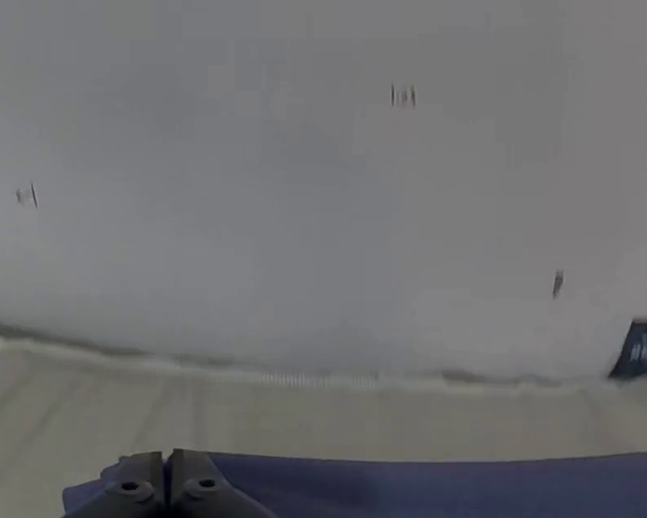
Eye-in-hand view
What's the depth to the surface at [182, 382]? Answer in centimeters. 66.4 centimeters
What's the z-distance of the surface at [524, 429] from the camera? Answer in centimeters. 66.9 centimeters
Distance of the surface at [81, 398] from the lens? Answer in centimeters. 58.7 centimeters
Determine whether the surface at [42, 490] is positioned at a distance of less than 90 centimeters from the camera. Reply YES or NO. YES
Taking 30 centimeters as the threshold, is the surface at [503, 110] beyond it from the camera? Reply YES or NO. YES
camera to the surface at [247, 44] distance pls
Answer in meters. 0.622 meters
